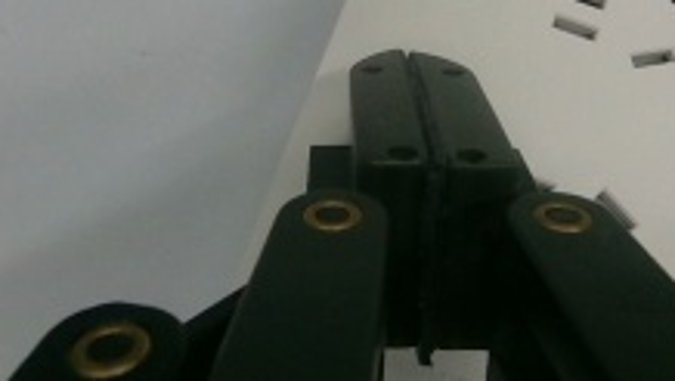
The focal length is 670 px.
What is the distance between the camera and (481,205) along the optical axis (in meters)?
0.080

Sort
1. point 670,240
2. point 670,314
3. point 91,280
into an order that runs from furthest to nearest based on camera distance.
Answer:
point 91,280
point 670,240
point 670,314

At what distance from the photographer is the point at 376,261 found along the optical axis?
2.67 inches

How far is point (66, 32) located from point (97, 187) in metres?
0.036

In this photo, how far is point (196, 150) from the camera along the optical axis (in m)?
0.139

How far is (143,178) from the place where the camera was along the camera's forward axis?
13.7 cm

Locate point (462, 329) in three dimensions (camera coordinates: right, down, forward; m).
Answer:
(0.016, 0.017, 0.084)

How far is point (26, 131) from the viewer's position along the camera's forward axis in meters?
0.139

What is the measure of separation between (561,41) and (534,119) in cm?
1.6

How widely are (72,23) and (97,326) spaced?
4.01 inches

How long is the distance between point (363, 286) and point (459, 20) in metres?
0.065

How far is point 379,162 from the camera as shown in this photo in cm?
8.0

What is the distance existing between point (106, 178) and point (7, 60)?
1.38 inches

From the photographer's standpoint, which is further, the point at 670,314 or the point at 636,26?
the point at 636,26

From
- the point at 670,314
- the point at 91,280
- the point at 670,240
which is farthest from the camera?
the point at 91,280

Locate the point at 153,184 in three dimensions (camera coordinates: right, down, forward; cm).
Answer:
(-3.7, -0.1, 13.7)

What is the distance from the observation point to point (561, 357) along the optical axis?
0.207 feet

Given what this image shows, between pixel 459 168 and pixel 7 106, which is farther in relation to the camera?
pixel 7 106

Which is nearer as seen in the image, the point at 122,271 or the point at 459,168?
the point at 459,168

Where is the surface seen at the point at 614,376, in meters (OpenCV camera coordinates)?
(0.022, 0.015, 0.055)

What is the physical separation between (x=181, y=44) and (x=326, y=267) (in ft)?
0.306

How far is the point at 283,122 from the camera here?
141 mm

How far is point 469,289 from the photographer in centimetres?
8.3
